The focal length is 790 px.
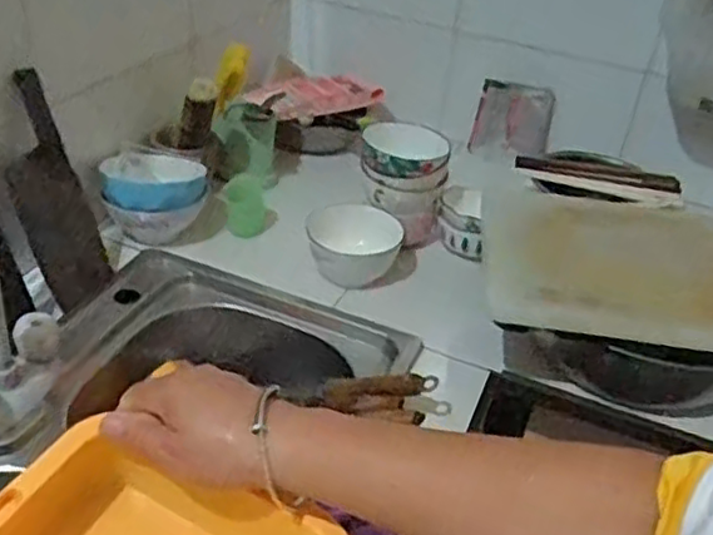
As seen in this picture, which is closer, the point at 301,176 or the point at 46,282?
the point at 46,282

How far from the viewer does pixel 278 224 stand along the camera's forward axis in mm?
1162

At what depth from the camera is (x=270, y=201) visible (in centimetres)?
118.5

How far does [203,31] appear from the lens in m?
1.22

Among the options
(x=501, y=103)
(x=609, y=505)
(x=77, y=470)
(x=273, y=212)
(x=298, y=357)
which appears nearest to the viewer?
(x=609, y=505)

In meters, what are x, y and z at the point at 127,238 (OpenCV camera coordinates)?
(-0.319, -0.040, 1.088)

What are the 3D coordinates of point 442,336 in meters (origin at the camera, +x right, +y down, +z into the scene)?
(0.109, 0.087, 0.997)

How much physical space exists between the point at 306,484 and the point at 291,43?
133.2 cm

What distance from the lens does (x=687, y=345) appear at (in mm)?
797

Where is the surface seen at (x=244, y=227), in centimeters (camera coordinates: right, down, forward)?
(-16.1, -5.8, 113.2)

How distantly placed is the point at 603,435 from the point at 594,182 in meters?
0.40

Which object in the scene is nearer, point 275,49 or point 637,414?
point 637,414

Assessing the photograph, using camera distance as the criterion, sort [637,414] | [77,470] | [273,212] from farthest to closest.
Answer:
[273,212] → [637,414] → [77,470]

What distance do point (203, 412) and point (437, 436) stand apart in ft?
0.45

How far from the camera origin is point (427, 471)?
43.6 cm

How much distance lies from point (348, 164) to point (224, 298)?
15.56 inches

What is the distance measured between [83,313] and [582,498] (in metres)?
0.70

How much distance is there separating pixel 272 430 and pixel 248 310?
1.872 ft

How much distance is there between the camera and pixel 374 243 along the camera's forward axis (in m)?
1.09

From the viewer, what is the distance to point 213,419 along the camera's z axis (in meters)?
0.46

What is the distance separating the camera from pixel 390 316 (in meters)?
1.00

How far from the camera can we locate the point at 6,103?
85.6 centimetres

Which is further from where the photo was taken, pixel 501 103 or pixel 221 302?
pixel 501 103
